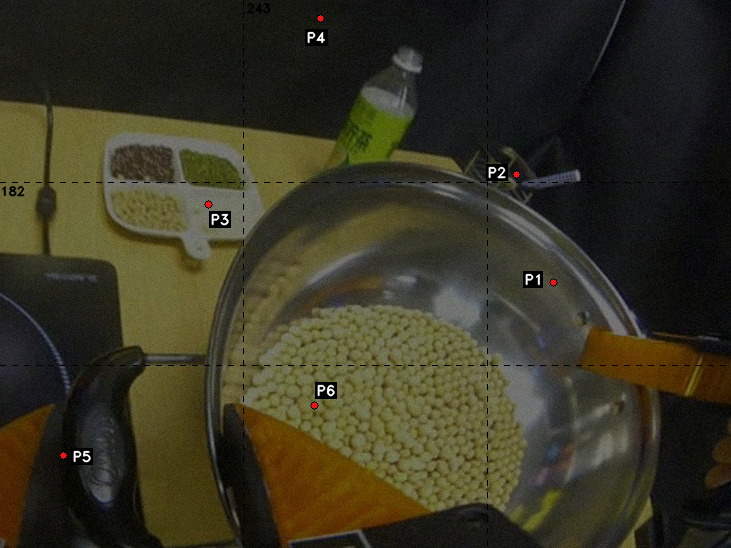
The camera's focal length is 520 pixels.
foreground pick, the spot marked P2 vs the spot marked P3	the spot marked P3
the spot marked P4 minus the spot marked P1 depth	0.33m
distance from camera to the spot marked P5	0.10m
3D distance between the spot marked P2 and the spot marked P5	0.61m
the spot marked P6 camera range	0.21m
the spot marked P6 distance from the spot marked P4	0.60m
